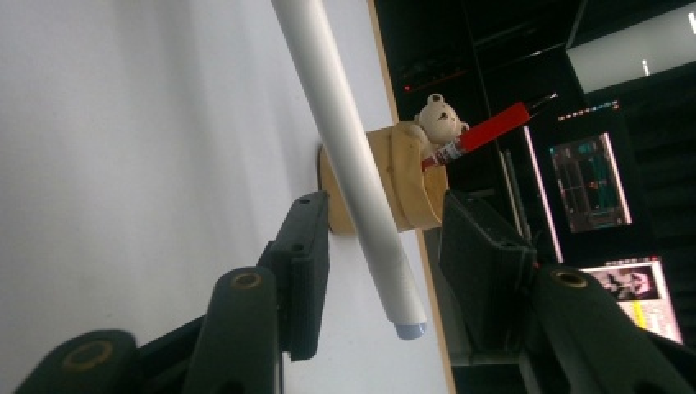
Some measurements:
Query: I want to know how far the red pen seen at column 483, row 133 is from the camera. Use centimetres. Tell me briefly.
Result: Looks like 20.7 cm.
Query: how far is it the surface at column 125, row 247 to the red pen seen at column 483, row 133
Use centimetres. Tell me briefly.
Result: 18.5 cm
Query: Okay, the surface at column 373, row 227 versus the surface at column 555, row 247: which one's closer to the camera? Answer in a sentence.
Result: It looks like the surface at column 373, row 227 is nearer.
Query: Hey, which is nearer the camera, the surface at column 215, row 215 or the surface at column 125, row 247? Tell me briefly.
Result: The surface at column 125, row 247, it seems.
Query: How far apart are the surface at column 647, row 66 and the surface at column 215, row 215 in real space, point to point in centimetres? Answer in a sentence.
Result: It's about 288.7 cm.
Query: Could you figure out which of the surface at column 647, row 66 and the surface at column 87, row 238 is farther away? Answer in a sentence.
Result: The surface at column 647, row 66 is deeper.
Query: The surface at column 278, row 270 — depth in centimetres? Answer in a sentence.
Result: The camera is 7.1 cm from the surface at column 278, row 270.
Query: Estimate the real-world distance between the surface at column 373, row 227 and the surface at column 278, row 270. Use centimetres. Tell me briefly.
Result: Looks like 4.9 cm.
